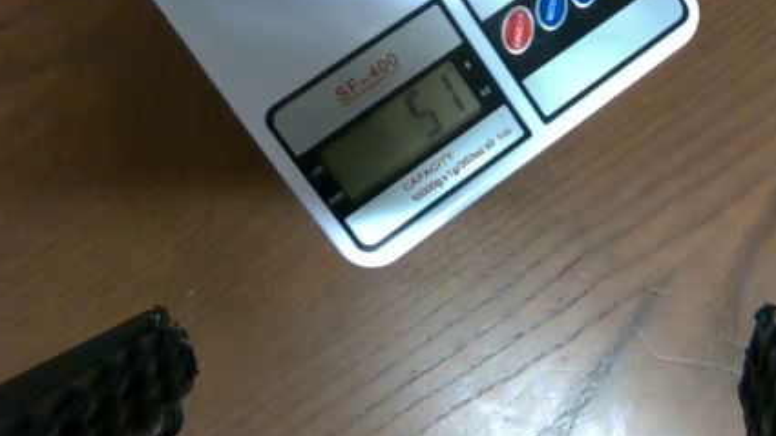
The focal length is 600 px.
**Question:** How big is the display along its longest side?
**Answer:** My estimate is 5.1 centimetres.

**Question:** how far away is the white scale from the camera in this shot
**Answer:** Around 19.2 centimetres.

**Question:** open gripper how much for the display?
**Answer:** Close to 2.0 centimetres.

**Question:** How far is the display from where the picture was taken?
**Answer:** It's roughly 19.3 centimetres from the lens.

